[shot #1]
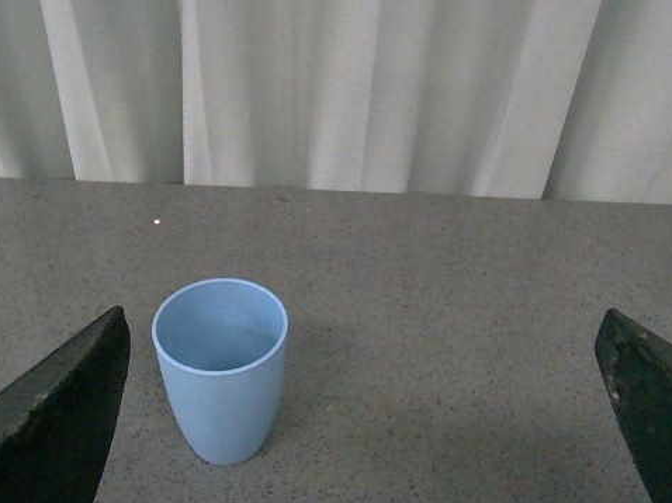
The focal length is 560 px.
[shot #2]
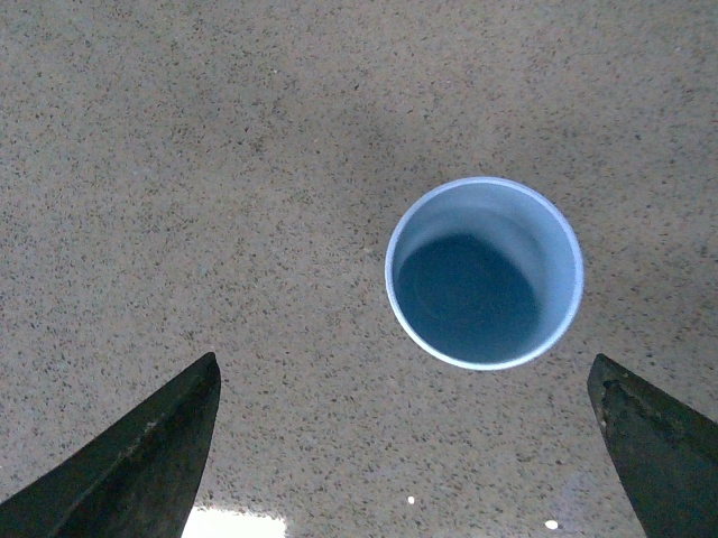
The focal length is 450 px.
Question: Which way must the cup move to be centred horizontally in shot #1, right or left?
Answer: Right.

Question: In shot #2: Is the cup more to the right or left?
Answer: Right.

